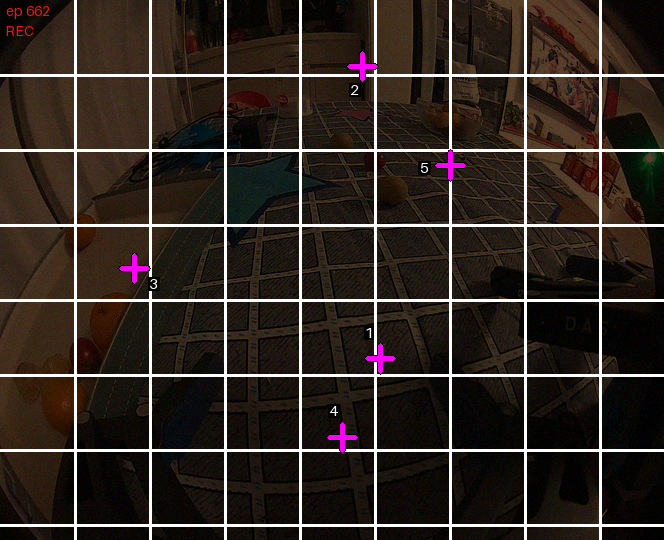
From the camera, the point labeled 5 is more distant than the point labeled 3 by 98 millimeters.
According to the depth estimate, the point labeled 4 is 94 millimeters from the camera.
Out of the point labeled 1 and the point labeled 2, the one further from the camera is the point labeled 2.
